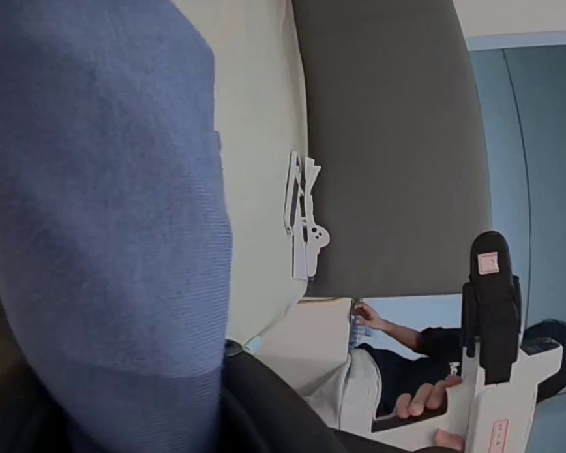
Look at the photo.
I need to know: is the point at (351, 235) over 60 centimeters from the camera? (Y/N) Y.
